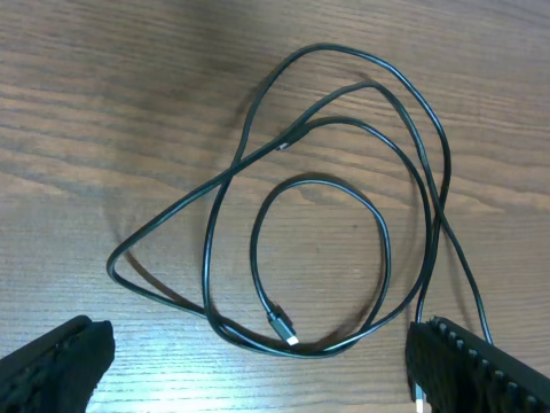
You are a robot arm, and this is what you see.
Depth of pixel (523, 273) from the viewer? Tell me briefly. I'd say 36 cm.
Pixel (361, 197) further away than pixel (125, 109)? yes
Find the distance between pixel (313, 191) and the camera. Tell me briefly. Around 30 cm.
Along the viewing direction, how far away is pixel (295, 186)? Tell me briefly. I'd say 29 cm.
